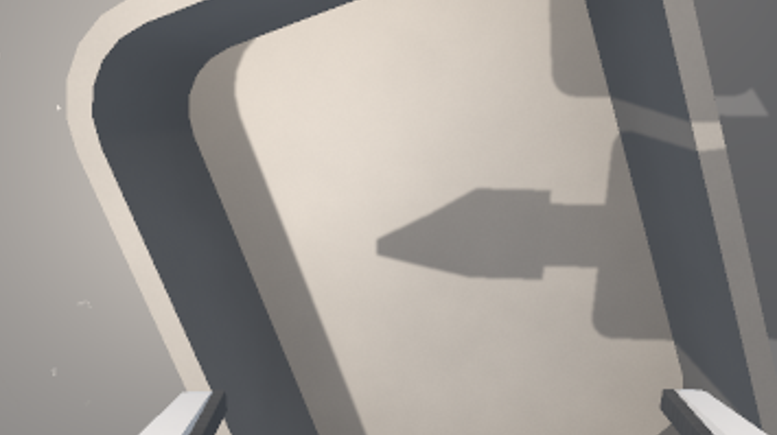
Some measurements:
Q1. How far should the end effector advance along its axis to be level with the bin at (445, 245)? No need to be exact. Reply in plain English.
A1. The approach-axis offset between the TCP and the bin is 8 cm.

